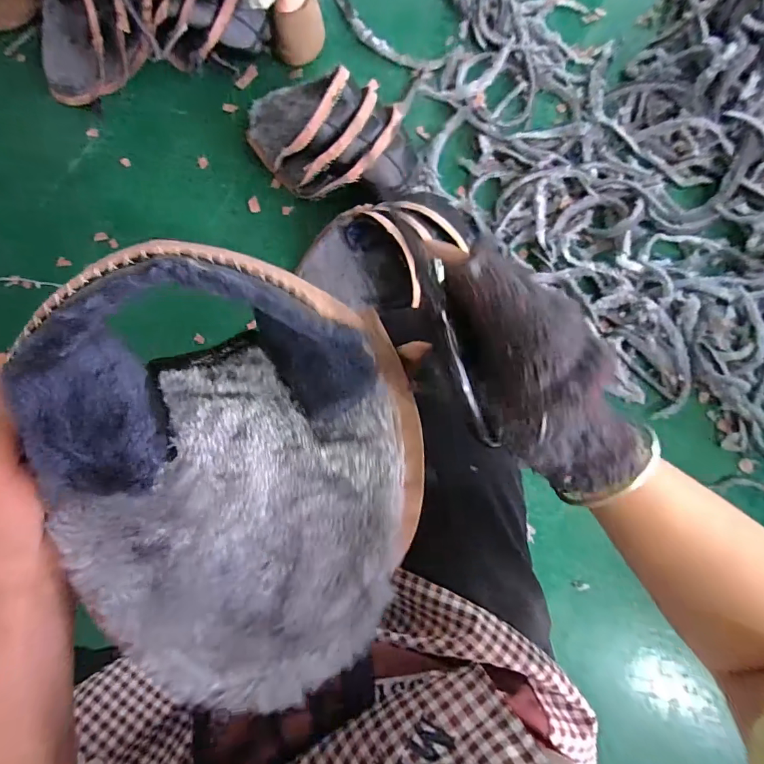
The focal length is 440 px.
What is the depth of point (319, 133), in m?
0.701
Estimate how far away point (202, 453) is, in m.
0.174
